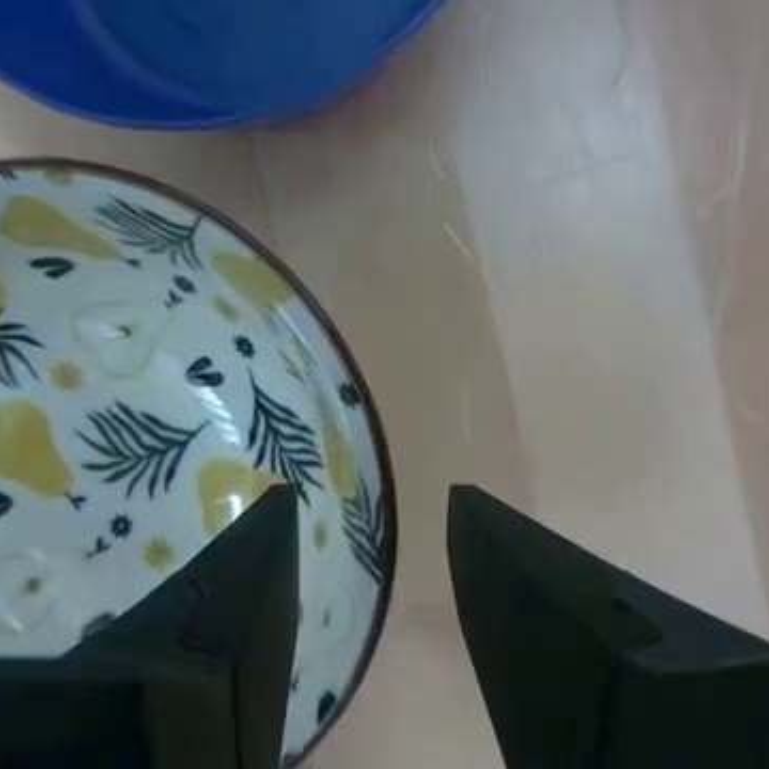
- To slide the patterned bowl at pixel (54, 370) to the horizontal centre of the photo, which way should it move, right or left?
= right
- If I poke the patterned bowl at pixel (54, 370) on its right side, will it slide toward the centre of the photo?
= no
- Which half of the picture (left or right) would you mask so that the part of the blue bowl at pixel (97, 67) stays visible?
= right
